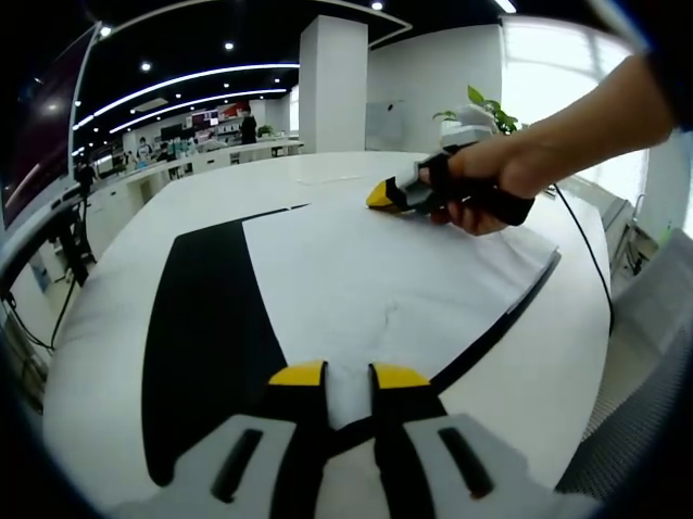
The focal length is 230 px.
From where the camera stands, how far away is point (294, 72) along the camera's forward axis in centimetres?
448.2

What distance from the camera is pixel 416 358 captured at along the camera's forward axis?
12.3cm

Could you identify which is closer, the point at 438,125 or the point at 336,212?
the point at 336,212

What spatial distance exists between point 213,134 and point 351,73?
10.103 feet

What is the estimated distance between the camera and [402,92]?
270.0cm

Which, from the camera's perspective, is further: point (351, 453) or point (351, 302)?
point (351, 302)

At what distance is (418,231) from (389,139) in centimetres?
347.7

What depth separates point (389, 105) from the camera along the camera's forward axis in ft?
9.29

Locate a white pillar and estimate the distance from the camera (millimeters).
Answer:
(332, 87), 2241 millimeters

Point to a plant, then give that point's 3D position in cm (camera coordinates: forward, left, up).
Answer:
(505, 122), at (62.2, -63.2, 54.8)

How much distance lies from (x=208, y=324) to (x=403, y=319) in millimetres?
144

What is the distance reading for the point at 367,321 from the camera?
0.15 meters

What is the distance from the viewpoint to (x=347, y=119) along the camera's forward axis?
2.59 meters

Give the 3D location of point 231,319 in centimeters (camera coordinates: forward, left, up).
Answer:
(15.2, 8.6, -4.5)

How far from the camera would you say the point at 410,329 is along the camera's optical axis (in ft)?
0.47

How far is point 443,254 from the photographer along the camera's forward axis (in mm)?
214

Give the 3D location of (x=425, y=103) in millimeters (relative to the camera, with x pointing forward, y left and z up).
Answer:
(2462, -1068, 2130)

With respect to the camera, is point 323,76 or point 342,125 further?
point 342,125

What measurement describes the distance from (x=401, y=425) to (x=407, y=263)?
0.16 metres

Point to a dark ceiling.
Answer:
[248, 33]
